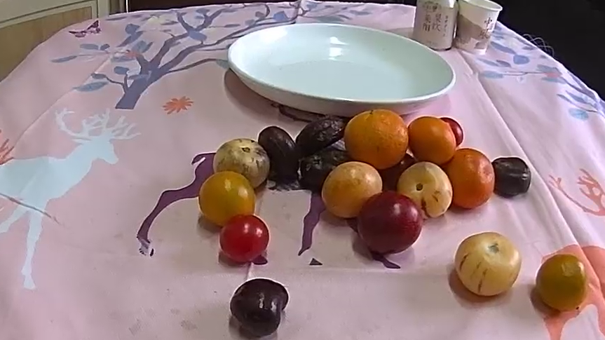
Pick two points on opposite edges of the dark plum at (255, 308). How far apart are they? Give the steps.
Actual size ≈ 2.9 cm
Opposite edges: (230, 300), (282, 317)
Size in pixels = √((282 - 230)² + (317 - 300)²) = 55 px
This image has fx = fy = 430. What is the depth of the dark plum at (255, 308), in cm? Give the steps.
Distance from the camera = focal length · actual size / size in pixels = 430 · 2.9 / 55 = 22.7 cm
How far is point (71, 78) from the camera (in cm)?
48.9
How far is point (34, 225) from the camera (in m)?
0.286
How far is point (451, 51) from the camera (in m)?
0.595
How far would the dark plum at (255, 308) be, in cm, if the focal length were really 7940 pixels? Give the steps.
Distance from the camera = focal length · actual size / size in pixels = 7940 · 2.9 / 55 = 418.7 cm
